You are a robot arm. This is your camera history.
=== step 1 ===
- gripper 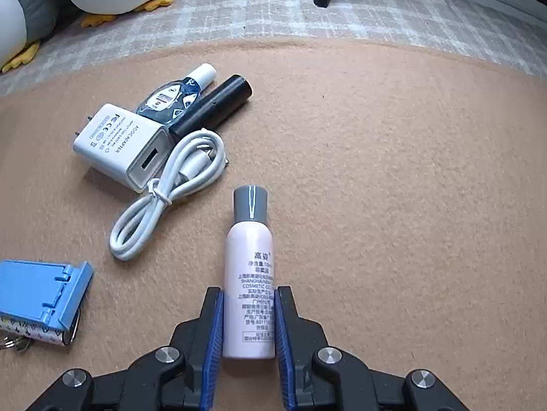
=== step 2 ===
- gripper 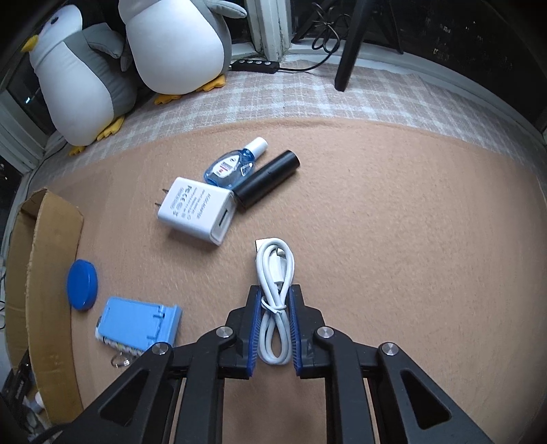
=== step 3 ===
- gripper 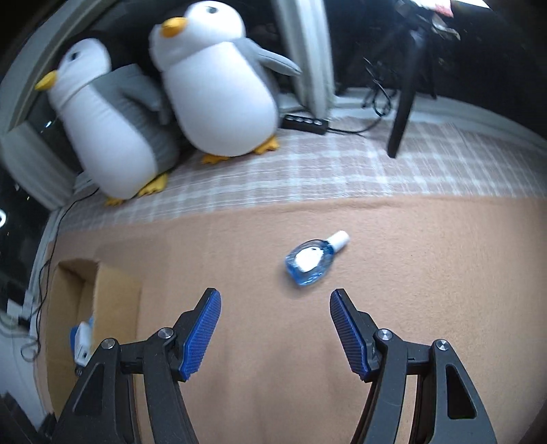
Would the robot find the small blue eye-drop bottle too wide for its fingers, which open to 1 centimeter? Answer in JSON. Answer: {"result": true}
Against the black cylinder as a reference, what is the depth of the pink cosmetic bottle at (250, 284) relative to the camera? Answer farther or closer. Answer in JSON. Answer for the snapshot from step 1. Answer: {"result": "closer"}
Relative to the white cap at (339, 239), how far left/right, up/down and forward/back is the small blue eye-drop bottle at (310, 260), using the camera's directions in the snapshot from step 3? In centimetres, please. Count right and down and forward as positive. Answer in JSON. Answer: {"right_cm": -2.5, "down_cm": 1.5, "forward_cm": -0.8}
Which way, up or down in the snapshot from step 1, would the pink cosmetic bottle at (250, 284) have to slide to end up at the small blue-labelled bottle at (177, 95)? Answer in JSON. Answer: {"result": "up"}
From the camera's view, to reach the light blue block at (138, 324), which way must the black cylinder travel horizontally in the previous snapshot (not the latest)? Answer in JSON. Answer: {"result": "left"}
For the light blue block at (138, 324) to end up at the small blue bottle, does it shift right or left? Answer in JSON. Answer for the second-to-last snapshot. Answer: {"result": "right"}
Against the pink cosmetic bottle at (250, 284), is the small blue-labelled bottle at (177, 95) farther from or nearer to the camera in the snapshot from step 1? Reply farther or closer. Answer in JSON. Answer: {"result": "farther"}
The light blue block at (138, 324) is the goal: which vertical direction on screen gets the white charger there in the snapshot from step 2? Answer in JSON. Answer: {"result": "down"}
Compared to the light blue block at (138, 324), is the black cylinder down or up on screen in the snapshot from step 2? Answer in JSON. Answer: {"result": "up"}
